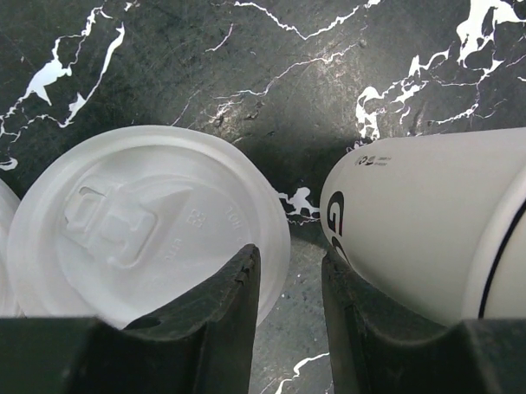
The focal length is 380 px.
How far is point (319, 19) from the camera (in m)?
0.161
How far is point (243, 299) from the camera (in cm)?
10.0
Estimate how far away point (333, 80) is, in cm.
16.9
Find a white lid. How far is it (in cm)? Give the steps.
Position in the image: (152, 201)
Edge pixels: (11, 226), (287, 226)
Apparent size = 287 - 11 = 276 px
Actual size ~ 9.8 cm
Distance = focal length * actual size / apparent size = 380 * 9.8 / 276 = 13.5 cm
